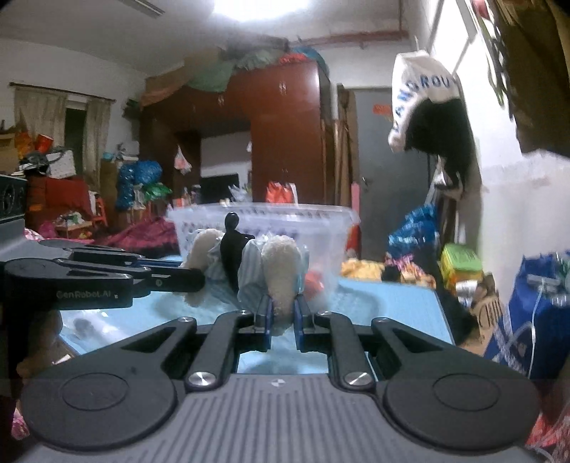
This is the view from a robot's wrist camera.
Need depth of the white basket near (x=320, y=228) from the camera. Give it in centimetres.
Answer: approx. 30.3 centimetres
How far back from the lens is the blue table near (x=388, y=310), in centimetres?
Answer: approx. 34.0 centimetres
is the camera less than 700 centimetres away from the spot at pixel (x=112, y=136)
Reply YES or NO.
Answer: YES
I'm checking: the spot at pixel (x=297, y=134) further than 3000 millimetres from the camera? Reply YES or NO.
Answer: NO
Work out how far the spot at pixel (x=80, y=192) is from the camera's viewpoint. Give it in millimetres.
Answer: approx. 2586 millimetres
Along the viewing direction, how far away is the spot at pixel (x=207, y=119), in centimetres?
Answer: approx. 287.4 centimetres
